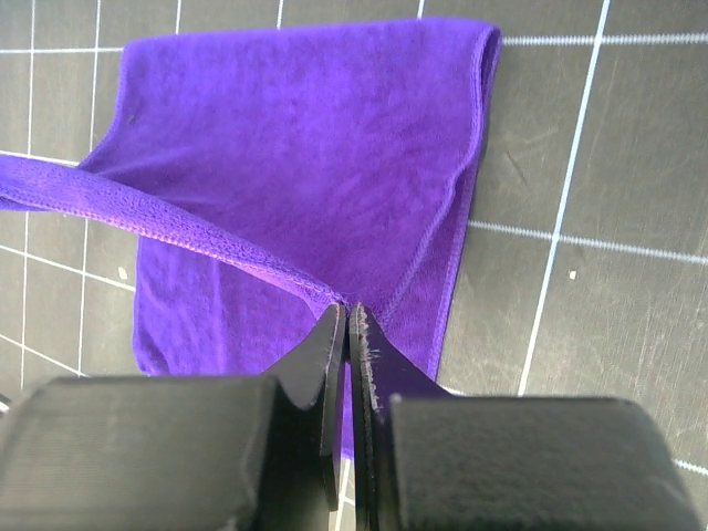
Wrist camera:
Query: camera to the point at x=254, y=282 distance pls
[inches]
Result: 13.4
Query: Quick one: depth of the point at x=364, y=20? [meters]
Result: 0.288
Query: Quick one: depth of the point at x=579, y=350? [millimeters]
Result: 247
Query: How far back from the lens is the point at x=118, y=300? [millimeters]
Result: 417
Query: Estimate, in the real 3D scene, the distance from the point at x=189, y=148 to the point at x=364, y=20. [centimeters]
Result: 16.8
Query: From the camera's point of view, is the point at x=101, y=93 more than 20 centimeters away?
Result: yes
